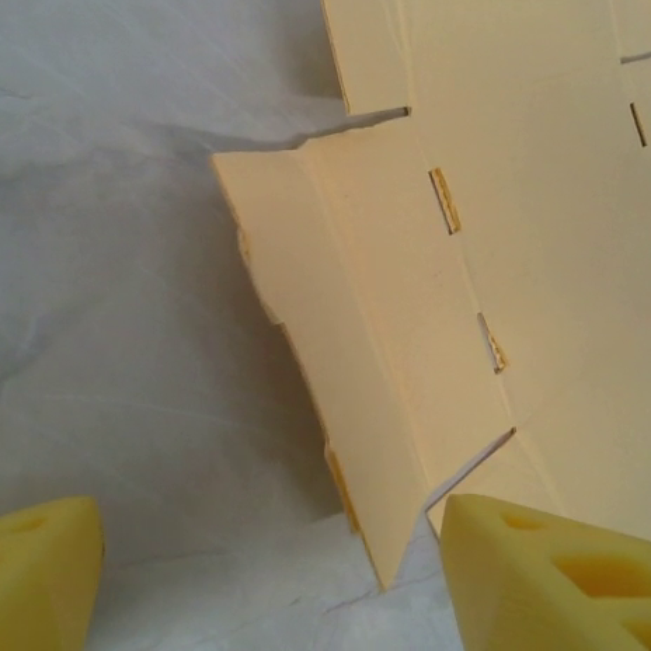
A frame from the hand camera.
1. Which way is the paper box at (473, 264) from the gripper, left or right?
right
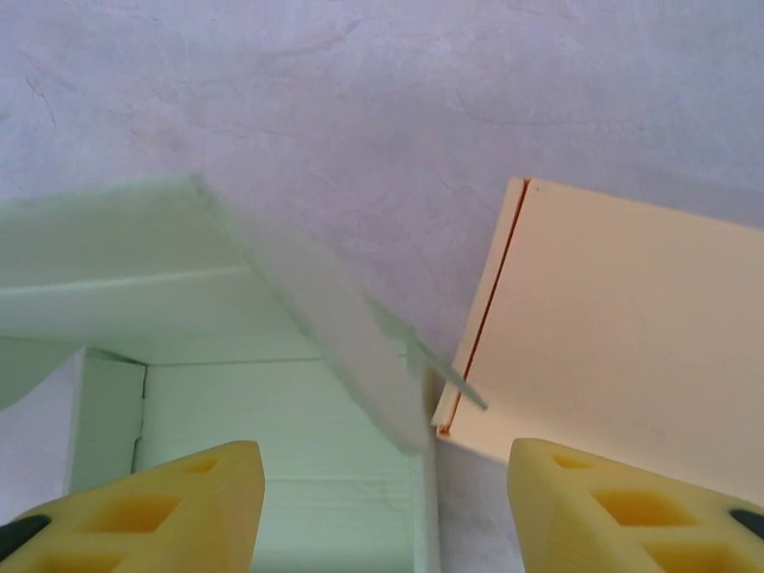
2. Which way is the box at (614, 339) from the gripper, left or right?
right
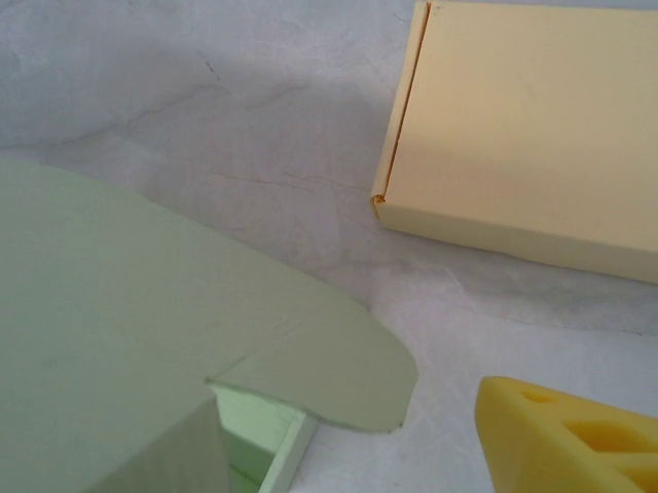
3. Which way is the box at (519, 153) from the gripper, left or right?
right
